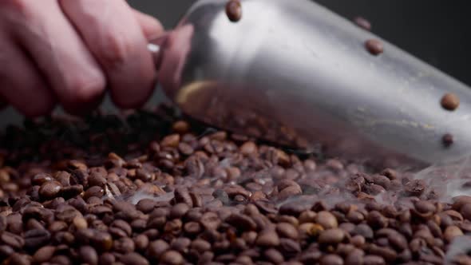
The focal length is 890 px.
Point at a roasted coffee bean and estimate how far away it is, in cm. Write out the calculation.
Location: (241, 222)
Edge pixels: (227, 218), (256, 226)
Span in the image = √((256 - 227)² + (226 - 218)²) = 30 px
Actual span ≈ 1.1 cm
Depth = focal length · actual span / span in the image = 890 · 1.1 / 30 = 32.6 cm
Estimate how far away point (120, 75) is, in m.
0.451
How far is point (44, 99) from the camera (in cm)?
45.4
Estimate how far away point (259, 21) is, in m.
0.441
